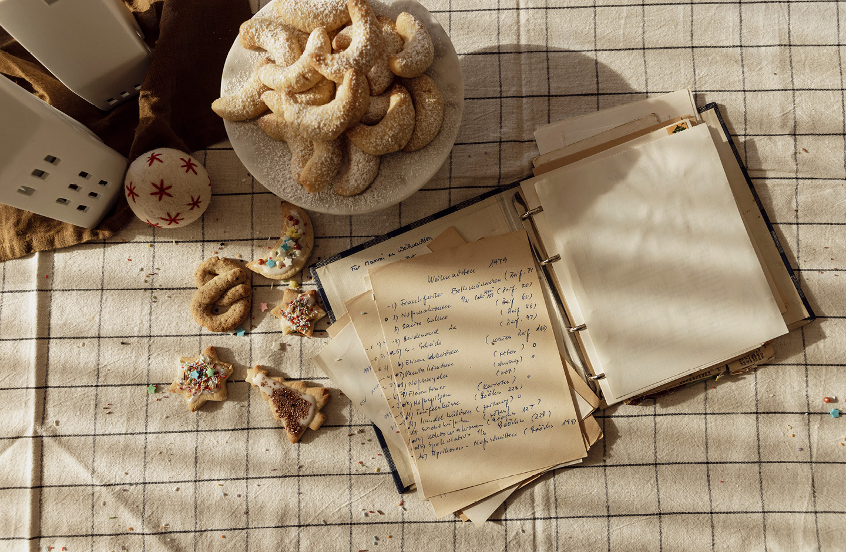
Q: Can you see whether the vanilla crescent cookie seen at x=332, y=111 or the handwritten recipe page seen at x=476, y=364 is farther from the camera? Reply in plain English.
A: Between the vanilla crescent cookie seen at x=332, y=111 and the handwritten recipe page seen at x=476, y=364, the object deeper in the scene is the handwritten recipe page.
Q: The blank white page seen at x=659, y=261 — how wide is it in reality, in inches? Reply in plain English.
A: The estimated width of the blank white page seen at x=659, y=261 is 5.7 inches.
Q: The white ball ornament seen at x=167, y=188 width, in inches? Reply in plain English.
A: Width-wise, the white ball ornament seen at x=167, y=188 comes in at 2.6 inches.
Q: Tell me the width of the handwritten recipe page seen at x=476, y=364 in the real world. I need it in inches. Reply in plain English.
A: Side to side, the width of the handwritten recipe page seen at x=476, y=364 is about 5.1 inches.
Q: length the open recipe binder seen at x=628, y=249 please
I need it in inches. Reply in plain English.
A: Taking its longest dimension, the open recipe binder seen at x=628, y=249 measures about 14.7 inches.
